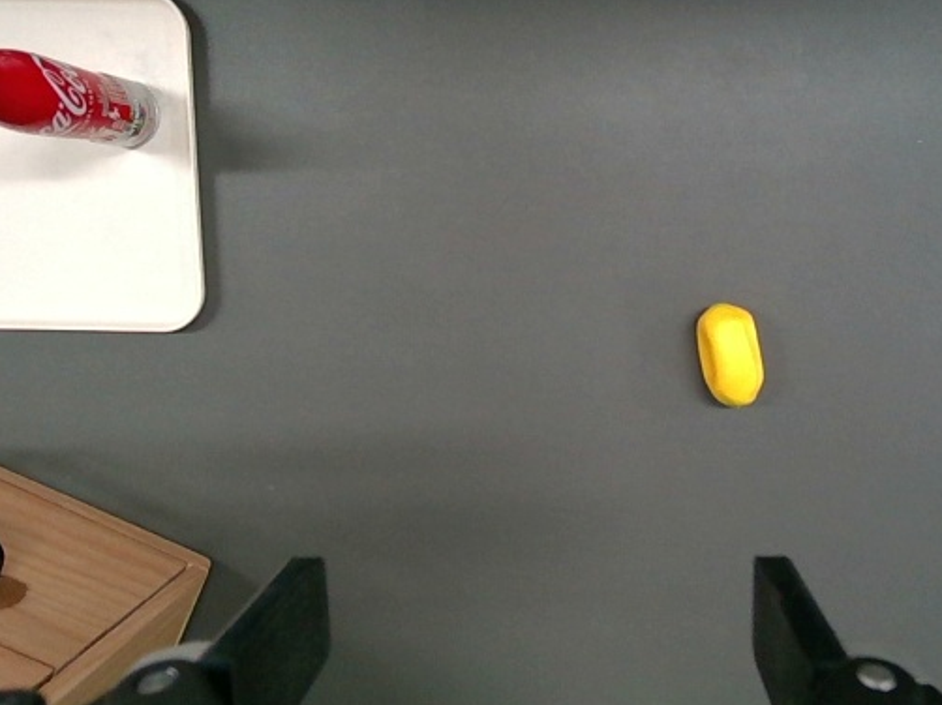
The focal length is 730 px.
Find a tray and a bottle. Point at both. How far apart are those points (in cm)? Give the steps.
Tray: pixel (83, 229), depth ≈ 58.2 cm
Bottle: pixel (29, 92), depth ≈ 44.8 cm
Offset across the image ≈ 9.0 cm
Depth offset = 58.2 - 44.8 = 13.4 cm
Total distance = √(offset across the image² + depth offset²) = √(9.0² + 13.4²) = 16.1 cm
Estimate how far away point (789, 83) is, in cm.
56.5
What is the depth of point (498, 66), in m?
0.56
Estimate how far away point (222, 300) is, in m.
0.59
